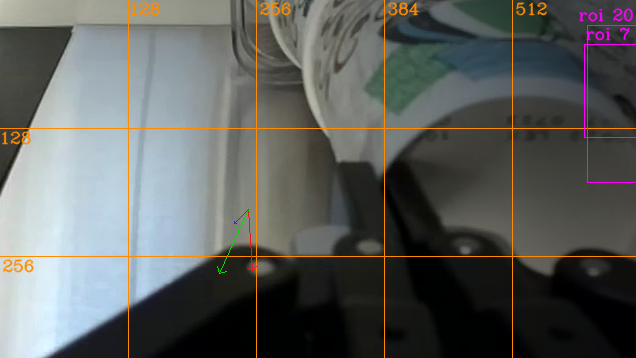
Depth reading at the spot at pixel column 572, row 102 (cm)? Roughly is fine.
16 centimeters

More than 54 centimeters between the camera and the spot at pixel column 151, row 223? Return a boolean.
false

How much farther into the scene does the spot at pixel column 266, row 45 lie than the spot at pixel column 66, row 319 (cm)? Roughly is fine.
17 centimeters

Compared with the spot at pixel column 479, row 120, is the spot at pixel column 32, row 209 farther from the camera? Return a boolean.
true

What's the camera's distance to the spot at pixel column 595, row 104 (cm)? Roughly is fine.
17 centimeters

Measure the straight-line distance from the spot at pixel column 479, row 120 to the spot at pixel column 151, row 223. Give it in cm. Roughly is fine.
18 centimeters

